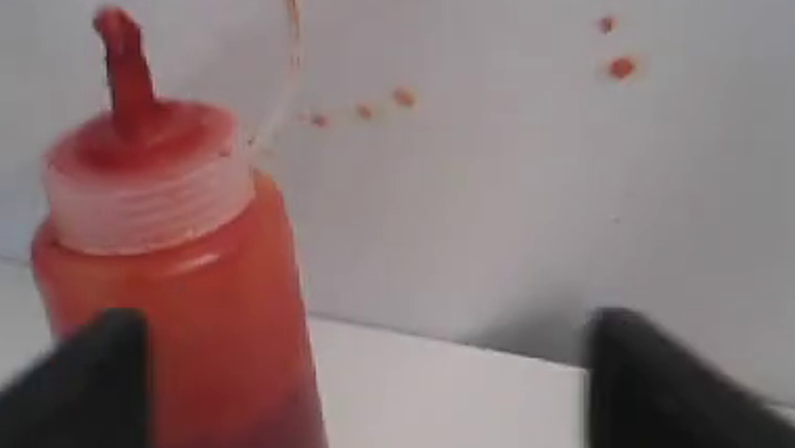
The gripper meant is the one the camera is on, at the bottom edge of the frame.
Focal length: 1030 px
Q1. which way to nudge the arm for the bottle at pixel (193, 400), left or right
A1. left

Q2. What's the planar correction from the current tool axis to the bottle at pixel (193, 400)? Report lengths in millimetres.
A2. 41 mm to the left / 84 mm down

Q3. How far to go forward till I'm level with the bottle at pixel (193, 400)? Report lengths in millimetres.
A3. 132 mm

